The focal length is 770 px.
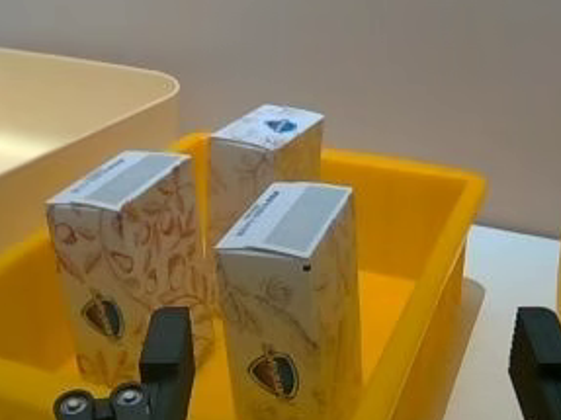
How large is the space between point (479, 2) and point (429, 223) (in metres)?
0.148

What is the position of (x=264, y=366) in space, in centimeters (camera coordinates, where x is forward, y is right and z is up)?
(28.2, -0.5, -5.7)

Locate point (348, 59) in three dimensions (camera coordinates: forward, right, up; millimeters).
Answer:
(515, 47, 102)

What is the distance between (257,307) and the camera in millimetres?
271

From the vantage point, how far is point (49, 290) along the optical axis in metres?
0.348

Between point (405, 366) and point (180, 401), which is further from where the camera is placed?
point (405, 366)

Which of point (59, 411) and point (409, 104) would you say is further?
point (409, 104)

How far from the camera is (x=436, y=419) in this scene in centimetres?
34.4

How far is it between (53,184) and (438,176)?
209mm

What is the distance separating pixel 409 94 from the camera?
0.507 meters

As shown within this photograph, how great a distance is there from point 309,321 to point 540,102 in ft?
0.914

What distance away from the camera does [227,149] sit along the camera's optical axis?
1.185 feet

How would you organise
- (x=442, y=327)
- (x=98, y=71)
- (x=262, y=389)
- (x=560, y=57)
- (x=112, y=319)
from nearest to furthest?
(x=262, y=389), (x=112, y=319), (x=442, y=327), (x=560, y=57), (x=98, y=71)

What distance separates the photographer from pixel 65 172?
1.409ft

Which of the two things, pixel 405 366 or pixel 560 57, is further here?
pixel 560 57

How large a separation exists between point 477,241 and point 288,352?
10.09 inches

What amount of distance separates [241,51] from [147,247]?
0.268 m

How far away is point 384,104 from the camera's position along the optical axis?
518 millimetres

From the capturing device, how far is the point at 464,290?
0.445m

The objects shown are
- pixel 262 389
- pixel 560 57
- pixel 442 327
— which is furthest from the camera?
pixel 560 57

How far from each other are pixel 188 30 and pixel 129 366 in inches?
12.12

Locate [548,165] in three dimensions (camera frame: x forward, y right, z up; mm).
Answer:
(488, 173, 29)

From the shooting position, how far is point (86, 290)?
31.1 cm
